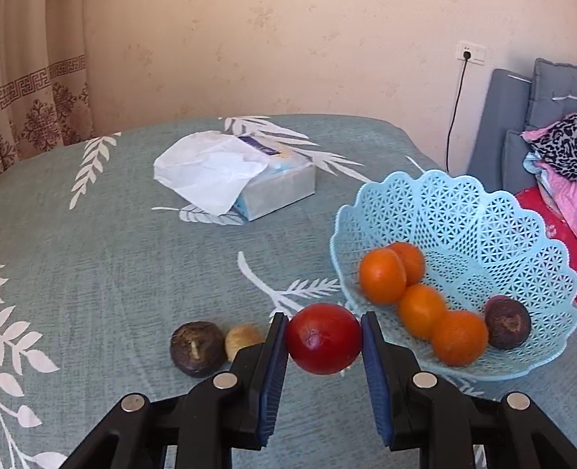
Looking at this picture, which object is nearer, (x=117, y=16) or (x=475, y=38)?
(x=117, y=16)

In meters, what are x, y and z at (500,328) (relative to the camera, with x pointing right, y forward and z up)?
(0.150, 0.179, -0.068)

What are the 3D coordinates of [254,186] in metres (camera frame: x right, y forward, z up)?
(-0.033, 0.298, 0.046)

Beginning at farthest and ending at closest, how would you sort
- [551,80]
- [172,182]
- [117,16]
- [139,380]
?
1. [551,80]
2. [117,16]
3. [172,182]
4. [139,380]

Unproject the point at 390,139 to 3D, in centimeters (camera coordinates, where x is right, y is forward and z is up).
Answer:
(16.3, 47.2, 15.5)

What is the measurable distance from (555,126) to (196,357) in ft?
5.371

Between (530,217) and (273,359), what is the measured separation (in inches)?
11.26

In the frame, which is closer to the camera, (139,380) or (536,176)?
(139,380)

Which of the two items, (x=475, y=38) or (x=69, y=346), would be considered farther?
(x=475, y=38)

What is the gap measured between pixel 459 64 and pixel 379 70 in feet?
1.346

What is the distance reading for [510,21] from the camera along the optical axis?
0.946m

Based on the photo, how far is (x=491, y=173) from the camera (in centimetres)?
127.8

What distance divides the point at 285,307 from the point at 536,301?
0.712ft

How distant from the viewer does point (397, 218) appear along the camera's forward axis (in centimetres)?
28.9

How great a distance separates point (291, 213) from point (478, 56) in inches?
54.16

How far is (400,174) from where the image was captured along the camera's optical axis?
28.4cm

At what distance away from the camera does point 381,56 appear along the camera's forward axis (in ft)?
3.361

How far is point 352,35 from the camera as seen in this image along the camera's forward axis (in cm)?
95.8

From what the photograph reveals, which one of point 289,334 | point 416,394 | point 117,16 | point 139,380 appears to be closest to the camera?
point 416,394

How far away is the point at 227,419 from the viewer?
0.066m

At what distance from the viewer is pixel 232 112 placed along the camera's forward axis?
3.472ft

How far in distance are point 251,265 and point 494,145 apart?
4.810ft

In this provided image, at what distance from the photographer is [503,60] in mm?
1080
